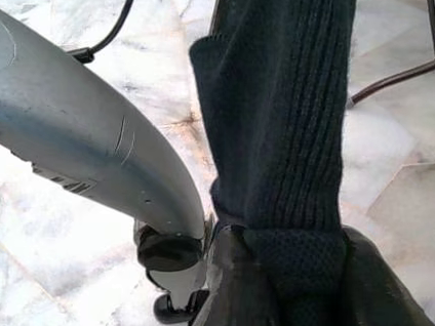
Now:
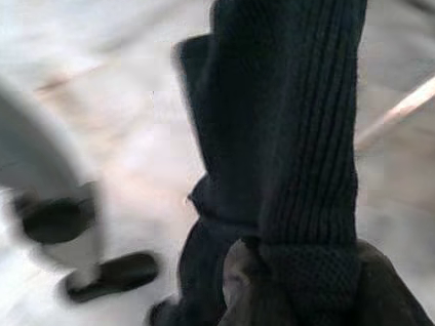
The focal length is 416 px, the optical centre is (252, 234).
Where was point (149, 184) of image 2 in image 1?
hidden
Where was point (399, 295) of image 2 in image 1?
on the gripper
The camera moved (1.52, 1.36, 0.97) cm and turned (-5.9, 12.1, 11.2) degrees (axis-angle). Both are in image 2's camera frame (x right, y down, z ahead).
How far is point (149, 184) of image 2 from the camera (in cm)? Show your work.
Same point in image 1: hidden, so can't triangulate
Depth by eye ≈ 86.5 cm
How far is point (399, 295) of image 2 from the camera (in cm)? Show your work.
Same point in image 1: it moves with the camera, so can't triangulate
Depth by eye ≈ 6.3 cm
